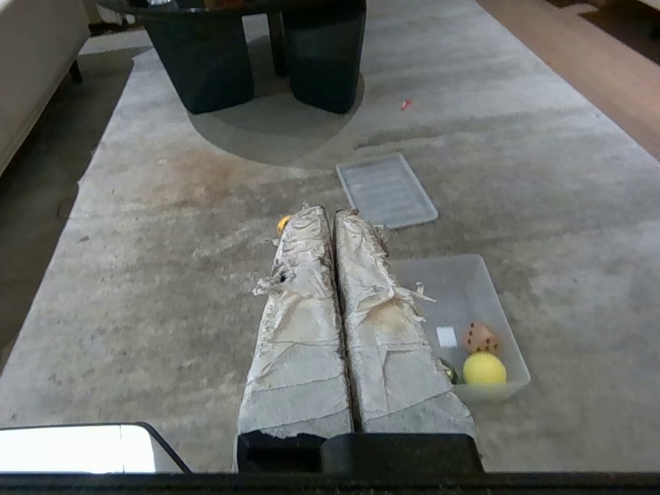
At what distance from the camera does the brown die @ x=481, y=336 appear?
77.7cm
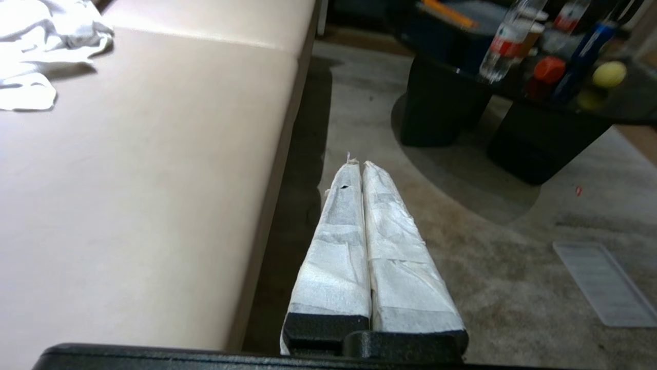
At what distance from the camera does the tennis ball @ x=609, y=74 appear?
87.3cm
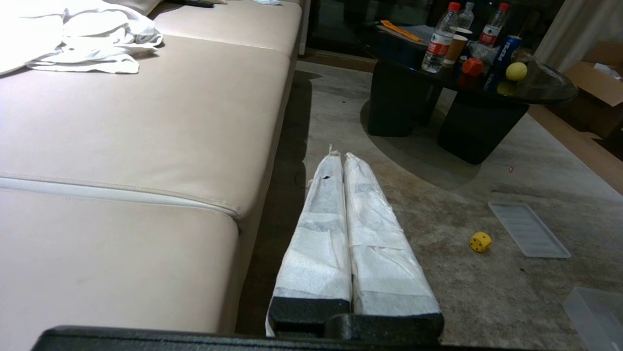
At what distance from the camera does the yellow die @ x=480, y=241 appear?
104.3cm
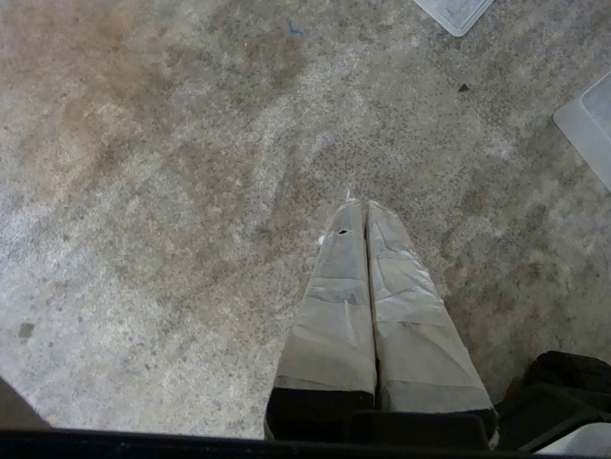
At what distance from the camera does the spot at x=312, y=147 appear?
56.3cm
